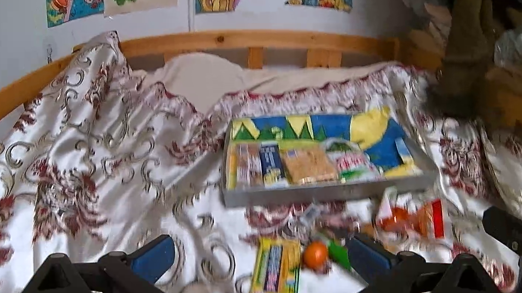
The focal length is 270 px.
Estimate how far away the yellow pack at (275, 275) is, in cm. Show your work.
Physical span: about 5.4 cm
Edges: (252, 272), (298, 278)
Span in the image = sqrt((298 - 252)^2 + (278 - 272)^2) = 46 px
Distance from the camera = focal length * physical span / span in the image = 270 * 5.4 / 46 = 31.7 cm
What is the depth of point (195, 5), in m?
0.73
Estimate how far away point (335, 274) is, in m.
0.31
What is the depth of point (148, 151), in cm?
44.9
